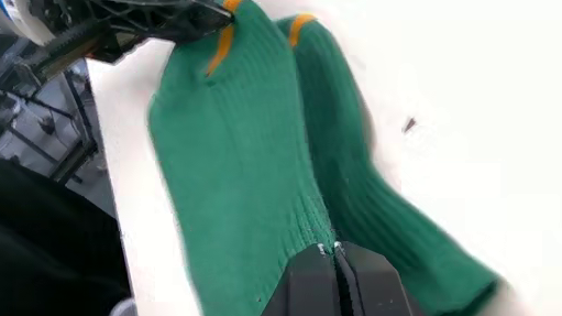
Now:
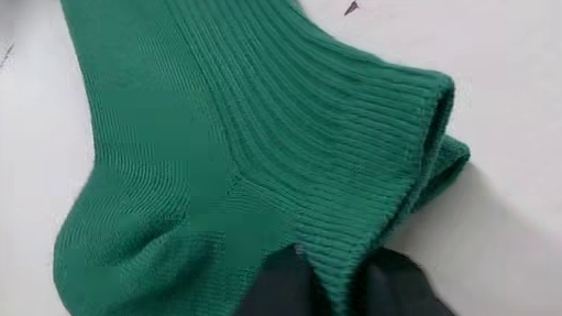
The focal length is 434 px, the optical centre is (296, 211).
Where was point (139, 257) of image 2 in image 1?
out of view
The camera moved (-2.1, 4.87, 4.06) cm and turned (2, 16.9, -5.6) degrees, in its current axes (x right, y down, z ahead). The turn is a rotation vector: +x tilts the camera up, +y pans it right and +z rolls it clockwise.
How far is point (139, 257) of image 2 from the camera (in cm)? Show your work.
In image 1: out of view, so can't triangulate
Estimated depth ≈ 10.2 cm
